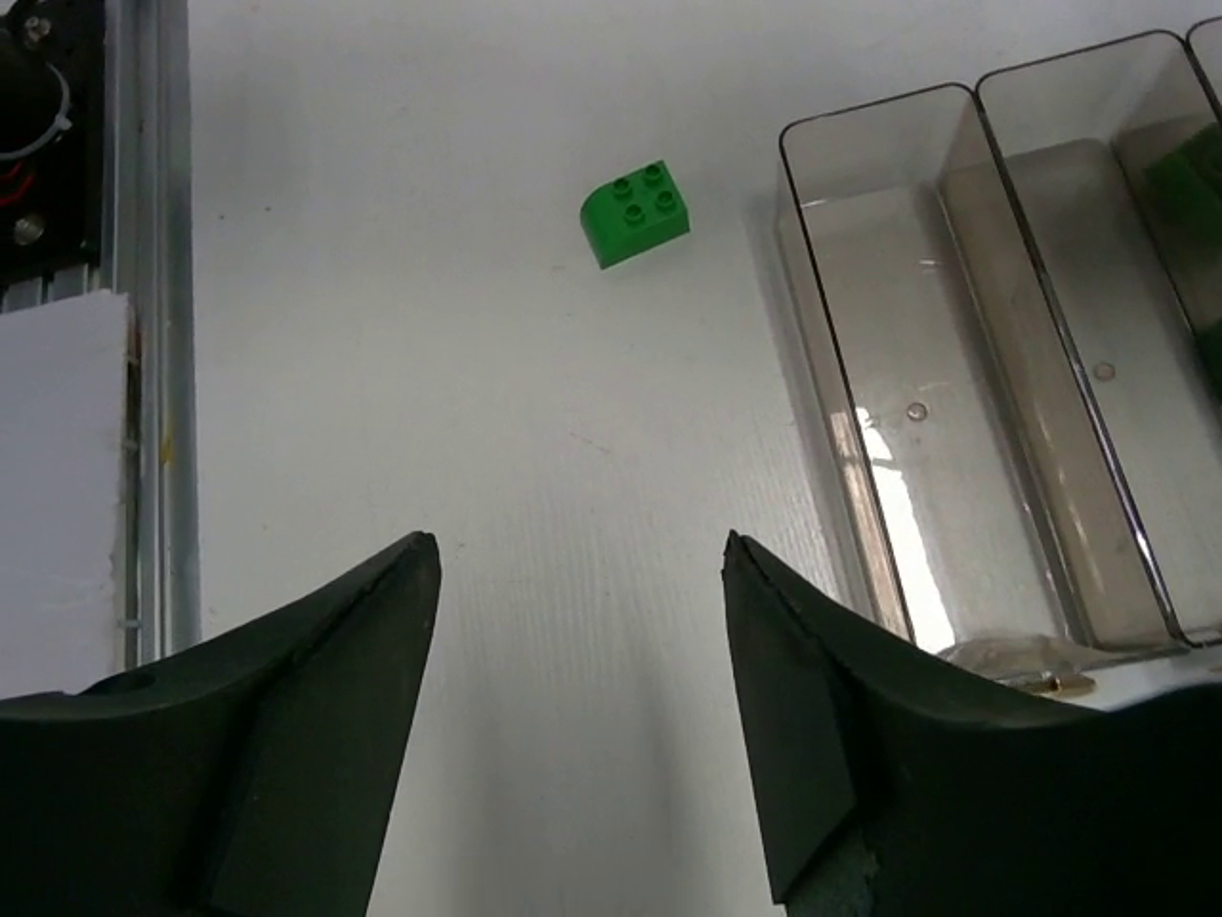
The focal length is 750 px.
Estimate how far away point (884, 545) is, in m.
0.31
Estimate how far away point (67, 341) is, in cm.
40.9
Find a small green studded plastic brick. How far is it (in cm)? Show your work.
Pixel: (634, 214)
Edges: (586, 234), (678, 194)
Span in pixels = sqrt((678 - 586)**2 + (234 - 194)**2) = 100 px
Real span ~ 4.9 cm
Depth = focal length * real span / span in pixels = 750 * 4.9 / 100 = 36.8 cm
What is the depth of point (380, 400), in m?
0.37
